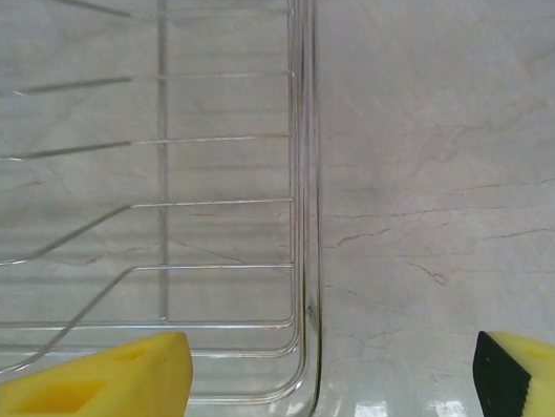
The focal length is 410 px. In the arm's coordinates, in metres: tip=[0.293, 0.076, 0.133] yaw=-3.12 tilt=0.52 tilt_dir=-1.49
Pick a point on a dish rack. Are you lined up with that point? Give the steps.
Dish rack: at (157, 201)
Going straight down, the gripper lands at: (340, 280)
Gap right in the image ≈ -0.098 m
Gap up in the image ≈ 0.043 m
Image right, in the arm's axes = (cos(yaw), sin(yaw)) = (cos(-3.12), sin(-3.12)) = (-1.000, -0.022)
Image up, in the arm's axes = (-sin(yaw), cos(yaw)) = (0.022, -1.000)
Move = gap right × image right + gap up × image up = -0.098 × (-1.000, -0.022) + 0.043 × (0.022, -1.000) = (0.099, -0.041) m
New position = tip + move = (0.293, 0.076) + (0.099, -0.041) = (0.392, 0.035) m
Length of the move = √(0.099² + (-0.041)²) = 0.107 m
Lined up (within 0.02 m)? 0.107 ≥ 0.02, so no
